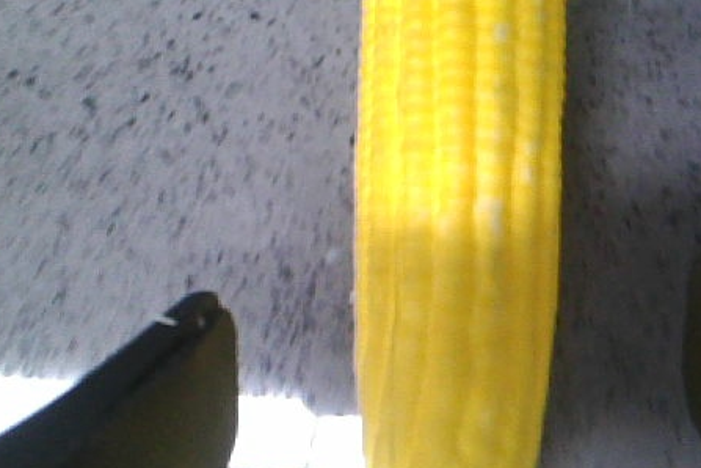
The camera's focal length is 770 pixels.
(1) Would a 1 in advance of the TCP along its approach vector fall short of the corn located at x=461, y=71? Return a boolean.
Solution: True
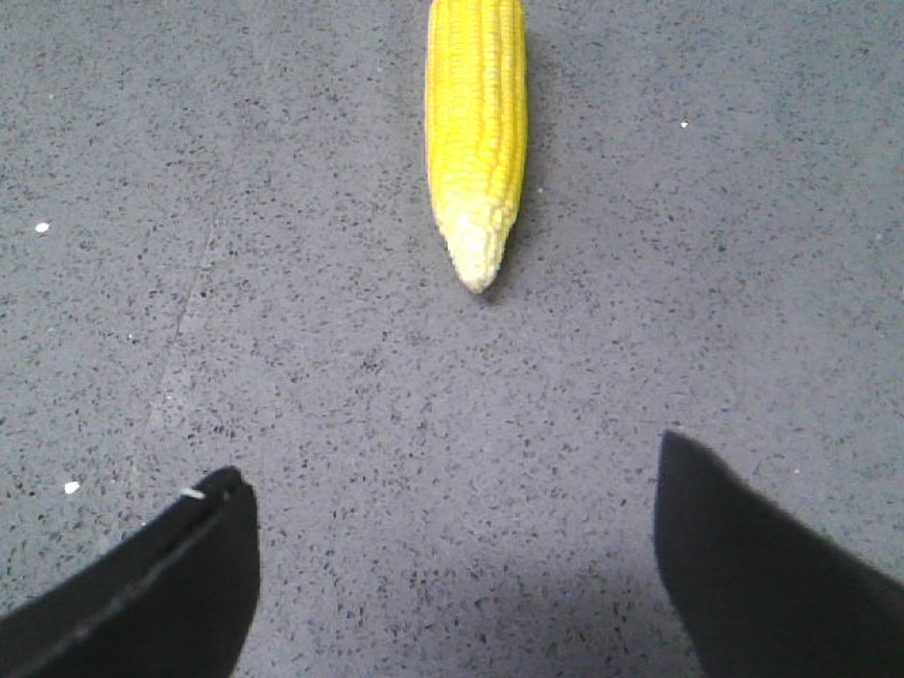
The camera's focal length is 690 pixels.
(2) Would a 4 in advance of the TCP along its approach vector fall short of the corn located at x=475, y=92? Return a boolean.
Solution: True
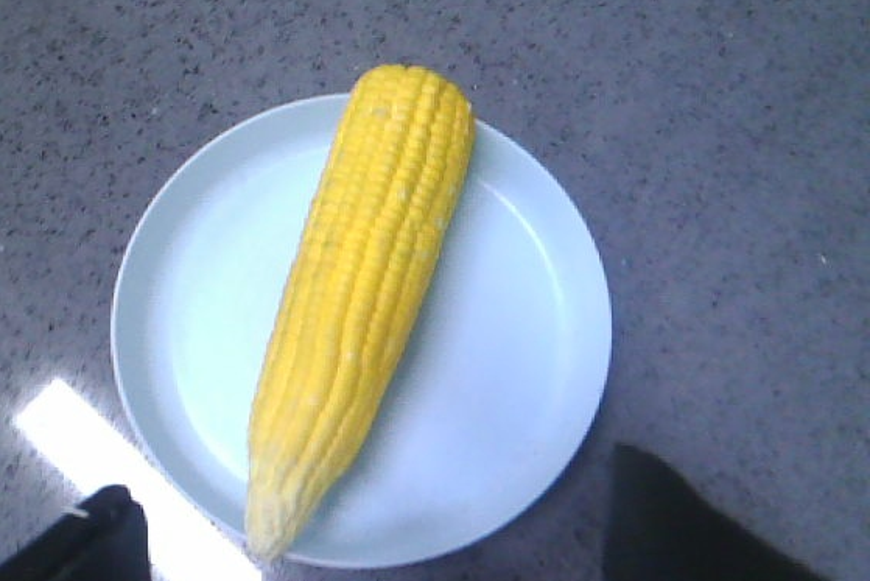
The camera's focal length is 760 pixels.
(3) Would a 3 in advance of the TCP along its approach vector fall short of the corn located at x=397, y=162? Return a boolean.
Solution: True
